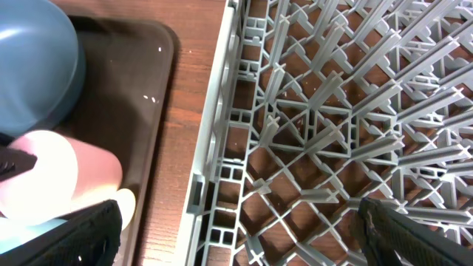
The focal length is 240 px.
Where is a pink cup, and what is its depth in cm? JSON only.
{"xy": [72, 180], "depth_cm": 19.1}
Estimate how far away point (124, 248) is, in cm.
25.8
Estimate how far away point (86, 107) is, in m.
0.306
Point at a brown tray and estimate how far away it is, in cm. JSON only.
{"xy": [112, 121], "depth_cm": 30.0}
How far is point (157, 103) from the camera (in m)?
0.305
